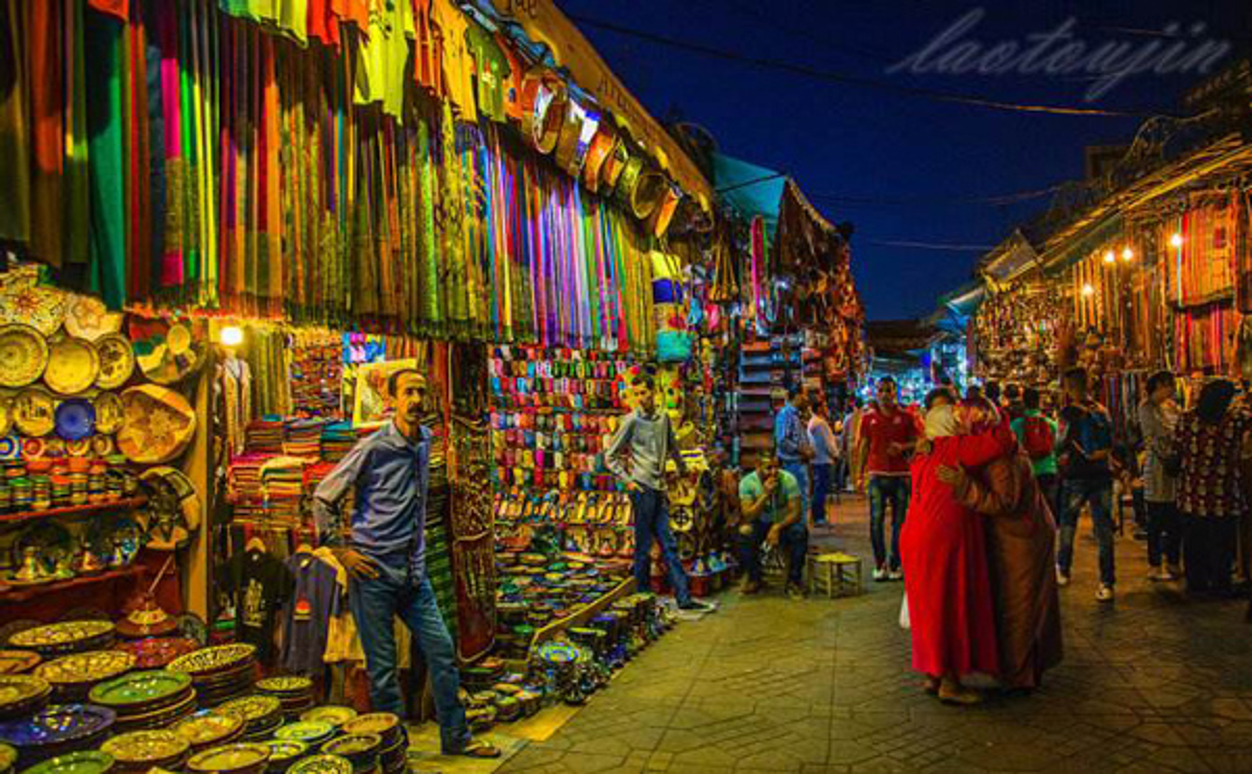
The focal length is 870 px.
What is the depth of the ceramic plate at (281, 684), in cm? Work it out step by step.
Edge pixels: (255, 684), (313, 684)
Physical size ≈ 24.9 cm
Size in the image = 313 − 255 = 58 px
Distance from the camera = focal length × physical size / size in the image = 870 × 24.9 / 58 = 373.5 cm
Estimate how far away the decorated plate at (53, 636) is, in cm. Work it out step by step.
Edge pixels: (6, 640), (114, 632)
Physical size ≈ 41.4 cm
Size in the image = √((114 − 6)² + (640 − 632)²) = 108 px
Distance from the camera = focal length × physical size / size in the image = 870 × 41.4 / 108 = 333.5 cm
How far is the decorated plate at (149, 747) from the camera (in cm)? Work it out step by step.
Edge pixels: (98, 748), (189, 742)
Physical size ≈ 28.7 cm
Size in the image = √((189 − 98)² + (748 − 742)²) = 91 px
Distance from the camera = focal length × physical size / size in the image = 870 × 28.7 / 91 = 274.4 cm
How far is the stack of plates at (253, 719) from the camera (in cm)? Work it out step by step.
Edge pixels: (215, 709), (282, 709)
Physical size ≈ 24.8 cm
Size in the image = 282 − 215 = 67 px
Distance from the camera = focal length × physical size / size in the image = 870 × 24.8 / 67 = 322.0 cm
